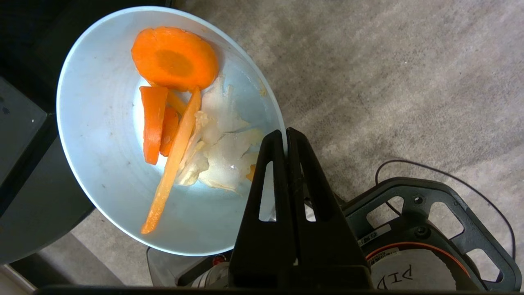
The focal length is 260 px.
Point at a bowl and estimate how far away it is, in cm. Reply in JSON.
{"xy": [99, 105], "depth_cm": 15.2}
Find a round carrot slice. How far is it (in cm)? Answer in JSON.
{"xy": [175, 60], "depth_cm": 13.5}
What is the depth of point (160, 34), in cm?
12.9
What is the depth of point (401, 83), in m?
0.67
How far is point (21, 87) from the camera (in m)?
0.29
